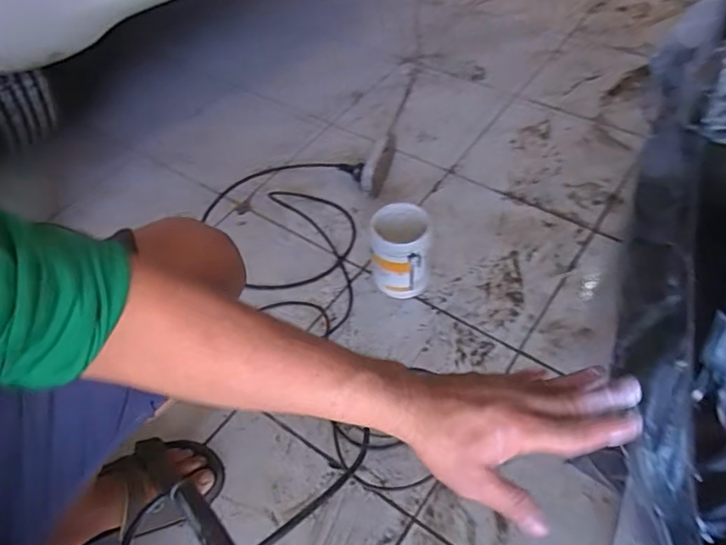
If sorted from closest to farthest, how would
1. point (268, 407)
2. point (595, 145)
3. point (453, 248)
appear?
point (268, 407) → point (453, 248) → point (595, 145)

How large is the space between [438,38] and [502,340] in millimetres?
866

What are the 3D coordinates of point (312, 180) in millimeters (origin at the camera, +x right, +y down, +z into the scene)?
(-100, -182, 1113)

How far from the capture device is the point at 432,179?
1.11 meters

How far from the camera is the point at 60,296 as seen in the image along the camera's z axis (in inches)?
12.38

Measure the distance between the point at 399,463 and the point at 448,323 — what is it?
24.1 cm

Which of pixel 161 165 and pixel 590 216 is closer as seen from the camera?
pixel 590 216

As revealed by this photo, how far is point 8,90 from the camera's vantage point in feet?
3.19

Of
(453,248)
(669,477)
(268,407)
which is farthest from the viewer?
(453,248)

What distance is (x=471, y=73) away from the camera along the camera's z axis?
4.308 feet

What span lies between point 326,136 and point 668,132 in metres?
0.74

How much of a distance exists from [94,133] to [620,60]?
118.9cm

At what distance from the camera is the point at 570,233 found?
3.302 feet

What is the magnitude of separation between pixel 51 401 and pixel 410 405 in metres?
0.28

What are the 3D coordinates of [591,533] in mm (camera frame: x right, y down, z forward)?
(289, 329, 712)

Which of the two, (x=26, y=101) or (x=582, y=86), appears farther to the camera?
(x=582, y=86)

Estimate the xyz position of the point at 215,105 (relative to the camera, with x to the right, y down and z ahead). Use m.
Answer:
(-0.340, -0.383, 1.295)

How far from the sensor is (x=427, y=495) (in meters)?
0.74

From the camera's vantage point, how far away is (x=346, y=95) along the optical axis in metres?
1.29

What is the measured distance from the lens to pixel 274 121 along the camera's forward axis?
1266mm

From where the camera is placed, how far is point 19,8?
87.5 centimetres

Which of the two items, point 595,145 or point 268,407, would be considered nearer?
point 268,407

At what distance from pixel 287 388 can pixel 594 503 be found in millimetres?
530
